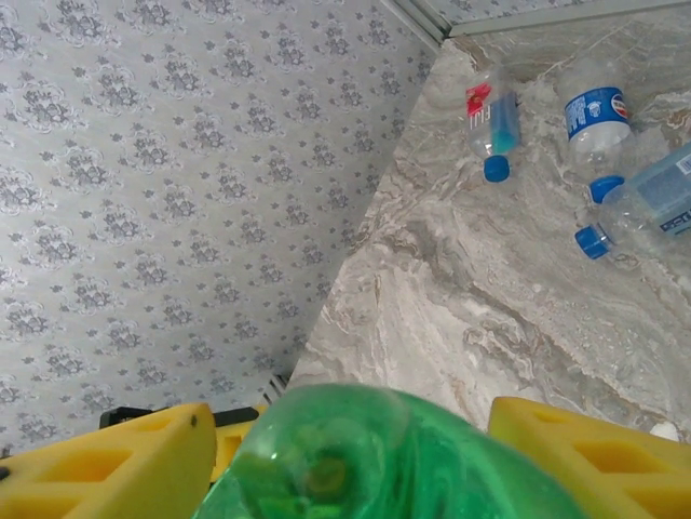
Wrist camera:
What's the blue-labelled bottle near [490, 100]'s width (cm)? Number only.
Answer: 6.2
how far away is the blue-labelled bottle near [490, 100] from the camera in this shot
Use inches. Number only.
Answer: 21.7
